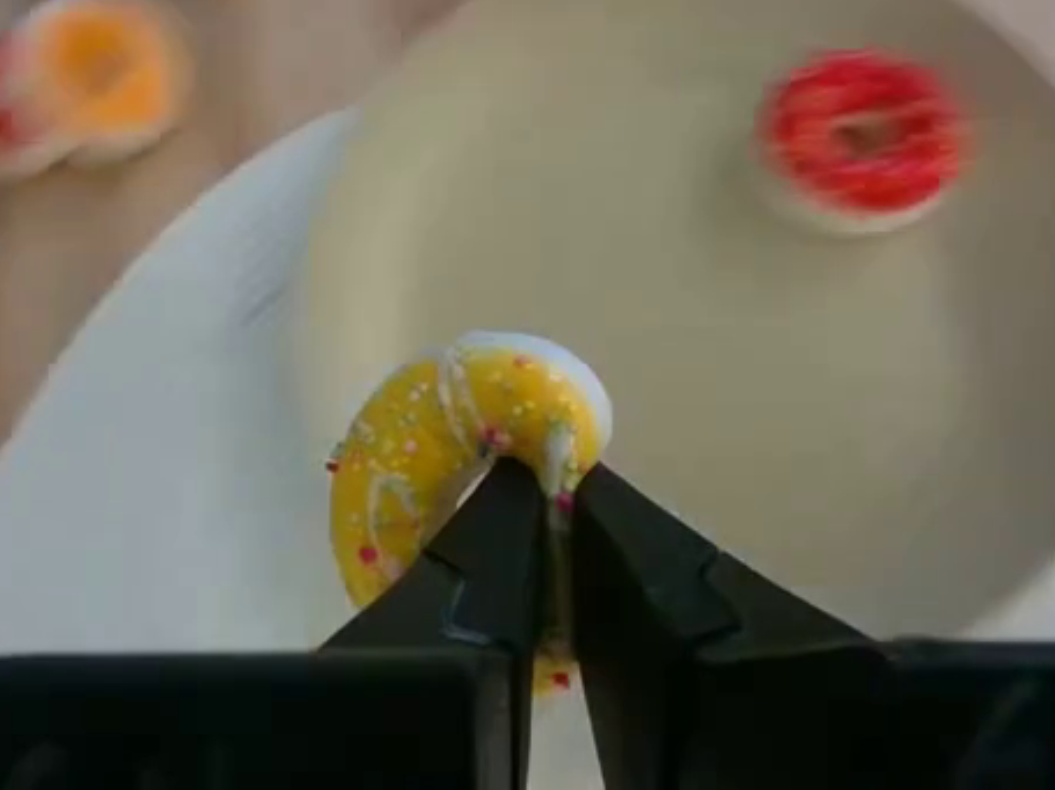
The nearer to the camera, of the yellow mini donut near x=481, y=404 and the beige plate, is the yellow mini donut.
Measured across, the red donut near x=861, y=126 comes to 1.8 in.
